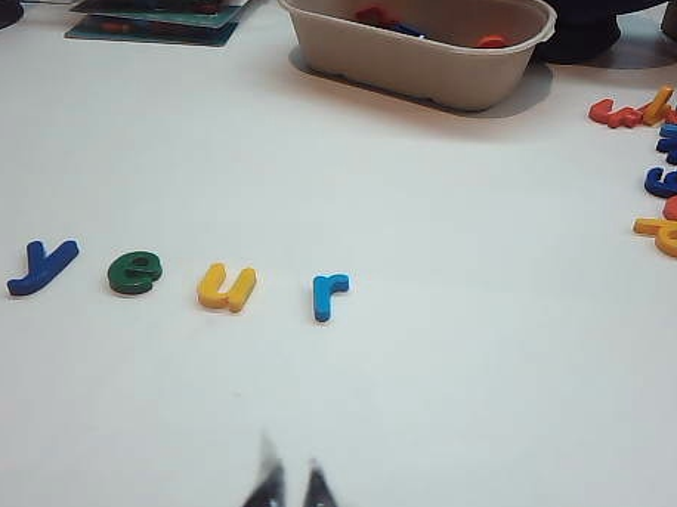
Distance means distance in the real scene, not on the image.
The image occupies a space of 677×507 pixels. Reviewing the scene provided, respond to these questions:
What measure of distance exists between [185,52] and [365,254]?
27.6cm

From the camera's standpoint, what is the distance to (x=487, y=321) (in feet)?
0.951

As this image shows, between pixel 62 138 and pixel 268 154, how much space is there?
12.7 centimetres

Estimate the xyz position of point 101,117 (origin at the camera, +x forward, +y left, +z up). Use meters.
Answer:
(0.432, 0.152, 0.087)

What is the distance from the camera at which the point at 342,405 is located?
25.7 centimetres

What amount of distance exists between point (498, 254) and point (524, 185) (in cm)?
6.5

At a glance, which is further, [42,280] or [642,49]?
[642,49]

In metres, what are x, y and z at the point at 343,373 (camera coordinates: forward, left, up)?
(0.269, -0.002, -0.047)

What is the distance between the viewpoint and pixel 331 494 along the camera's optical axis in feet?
0.750

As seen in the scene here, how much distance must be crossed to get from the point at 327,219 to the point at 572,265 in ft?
0.404

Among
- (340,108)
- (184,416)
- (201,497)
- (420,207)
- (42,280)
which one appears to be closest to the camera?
(201,497)

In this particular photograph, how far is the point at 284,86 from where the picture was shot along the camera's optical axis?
467mm

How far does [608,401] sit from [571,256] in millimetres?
86

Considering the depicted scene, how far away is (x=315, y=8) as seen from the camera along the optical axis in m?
0.501

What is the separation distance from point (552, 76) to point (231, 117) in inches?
9.13

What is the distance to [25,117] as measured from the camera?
433mm

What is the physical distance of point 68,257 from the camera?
32.0cm

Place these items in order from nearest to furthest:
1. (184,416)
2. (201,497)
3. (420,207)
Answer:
(201,497)
(184,416)
(420,207)

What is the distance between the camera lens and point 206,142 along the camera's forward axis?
407 mm

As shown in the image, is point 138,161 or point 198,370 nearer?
point 198,370

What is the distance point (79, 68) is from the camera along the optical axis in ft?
1.604

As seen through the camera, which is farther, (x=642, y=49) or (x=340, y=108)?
(x=642, y=49)

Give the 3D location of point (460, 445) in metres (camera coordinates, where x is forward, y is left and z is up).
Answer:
(0.243, -0.044, -0.068)
